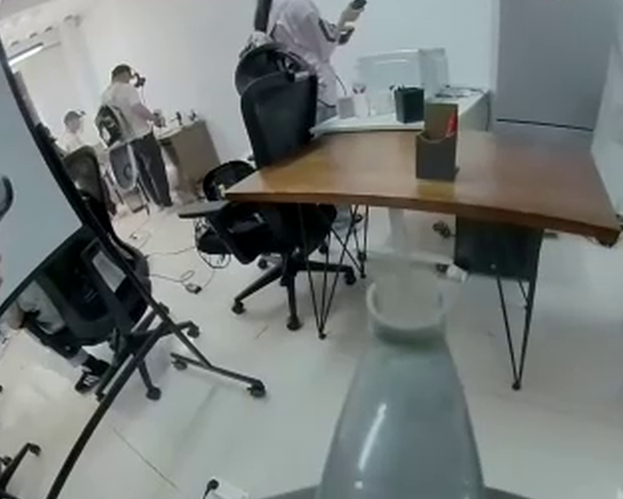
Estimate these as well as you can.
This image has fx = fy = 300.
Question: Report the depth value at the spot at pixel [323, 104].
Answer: 1.53 m.

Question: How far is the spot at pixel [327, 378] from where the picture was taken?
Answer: 1.13 m.

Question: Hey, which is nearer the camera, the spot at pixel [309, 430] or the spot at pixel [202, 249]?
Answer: The spot at pixel [309, 430].

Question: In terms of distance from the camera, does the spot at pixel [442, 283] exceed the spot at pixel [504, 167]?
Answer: Yep.

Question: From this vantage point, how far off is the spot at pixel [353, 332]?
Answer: 1.30 m.

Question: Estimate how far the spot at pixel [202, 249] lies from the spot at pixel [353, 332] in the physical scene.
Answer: 0.79 m.

